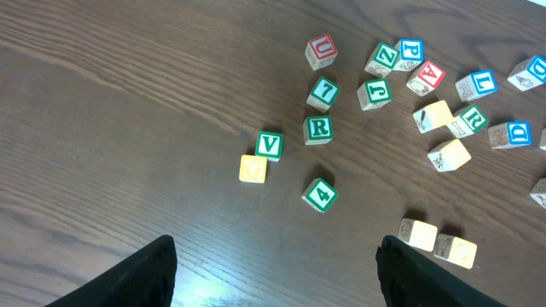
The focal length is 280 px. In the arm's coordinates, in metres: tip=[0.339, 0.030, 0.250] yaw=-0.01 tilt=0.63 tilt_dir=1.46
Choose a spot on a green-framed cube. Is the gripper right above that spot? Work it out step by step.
Green-framed cube: pixel (270, 139)
Going straight down, the gripper lands at: (258, 215)
Offset right in the image ≈ 0.012 m
Offset up in the image ≈ 0.091 m
Image right, in the arm's axes = (cos(yaw), sin(yaw)) = (cos(-0.01), sin(-0.01)) = (1.000, -0.010)
Image up, in the arm's axes = (-sin(yaw), cos(yaw)) = (0.010, 1.000)
Move = offset right × image right + offset up × image up = 0.012 × (1.000, -0.010) + 0.091 × (0.010, 1.000) = (0.013, 0.091) m
New position = tip + move = (0.339, 0.030) + (0.013, 0.091) = (0.352, 0.121) m
Distance to move = √(0.013² + 0.091²) = 0.092 m
Lined up (within 0.02 m)? 0.092 ≥ 0.02, so no
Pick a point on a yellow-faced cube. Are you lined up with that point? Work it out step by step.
Yellow-faced cube: pixel (252, 163)
Going straight down, the gripper lands at: (258, 215)
Offset right in the image ≈ -0.008 m
Offset up in the image ≈ 0.062 m
Image right, in the arm's axes = (cos(yaw), sin(yaw)) = (cos(-0.01), sin(-0.01)) = (1.000, -0.010)
Image up, in the arm's axes = (-sin(yaw), cos(yaw)) = (0.010, 1.000)
Move = offset right × image right + offset up × image up = -0.008 × (1.000, -0.010) + 0.062 × (0.010, 1.000) = (-0.007, 0.062) m
New position = tip + move = (0.339, 0.030) + (-0.007, 0.062) = (0.332, 0.092) m
Distance to move = √((-0.007)² + 0.062²) = 0.062 m
Lined up (within 0.02 m)? 0.062 ≥ 0.02, so no
